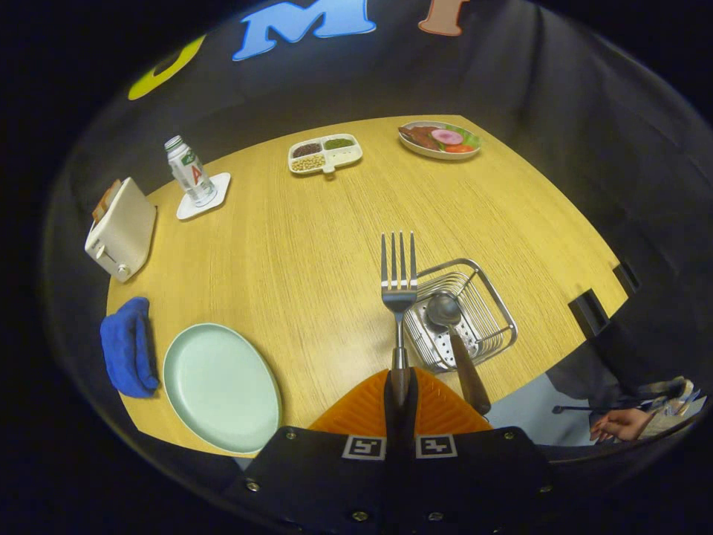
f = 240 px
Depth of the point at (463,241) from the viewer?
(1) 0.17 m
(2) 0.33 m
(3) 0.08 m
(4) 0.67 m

2

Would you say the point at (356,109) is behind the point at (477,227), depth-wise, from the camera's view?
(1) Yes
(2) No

1

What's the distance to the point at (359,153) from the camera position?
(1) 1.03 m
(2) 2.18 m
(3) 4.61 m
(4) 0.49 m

4

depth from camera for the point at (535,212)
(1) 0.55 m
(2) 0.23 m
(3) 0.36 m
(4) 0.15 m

3

